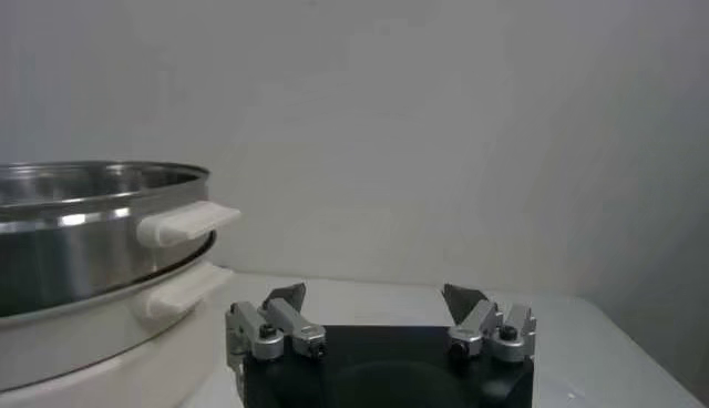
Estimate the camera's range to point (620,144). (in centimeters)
Roughly 52.7 centimeters.
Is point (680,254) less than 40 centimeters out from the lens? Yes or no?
no
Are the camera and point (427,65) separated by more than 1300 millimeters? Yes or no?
no
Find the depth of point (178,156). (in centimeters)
I'd estimate 66.7 centimeters.
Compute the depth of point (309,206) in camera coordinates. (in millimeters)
Estimated at 641 millimeters.
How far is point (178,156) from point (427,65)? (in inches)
Looks like 18.4 inches.
